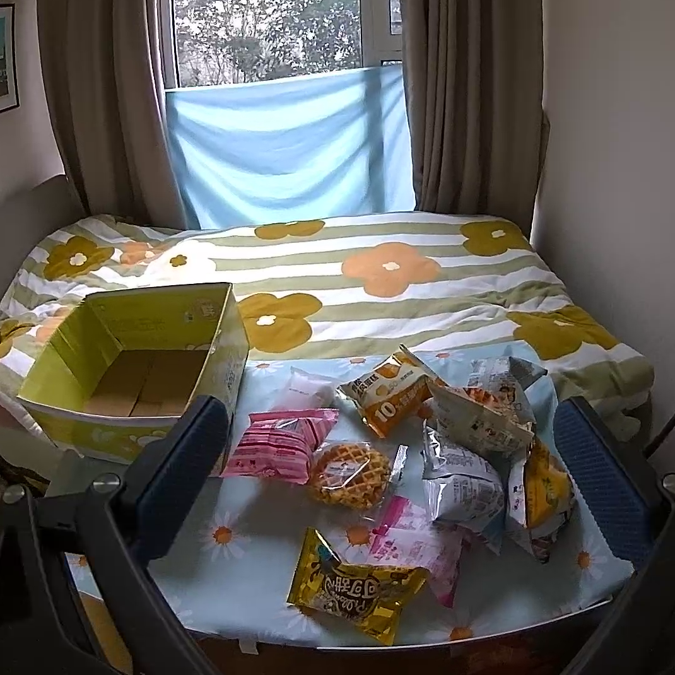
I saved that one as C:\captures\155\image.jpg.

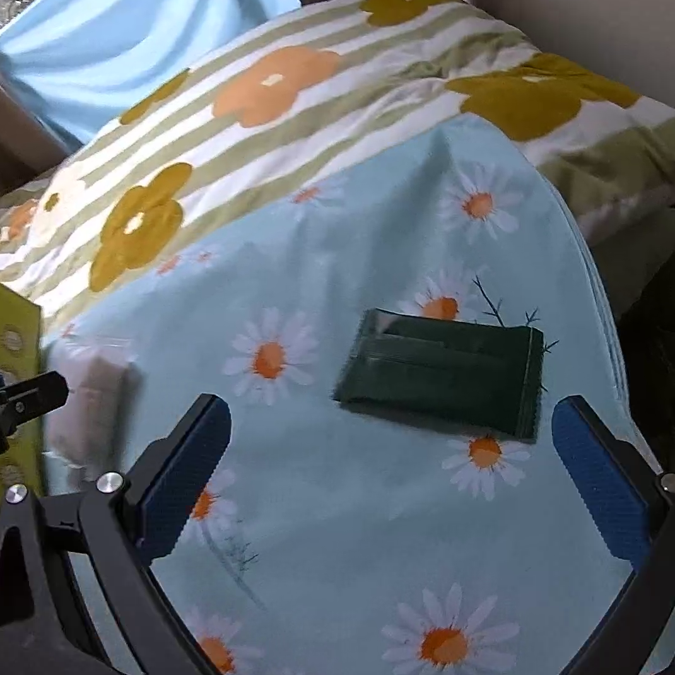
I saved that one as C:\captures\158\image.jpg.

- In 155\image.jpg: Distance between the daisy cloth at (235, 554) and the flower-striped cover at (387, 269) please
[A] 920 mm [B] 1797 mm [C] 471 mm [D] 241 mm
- A
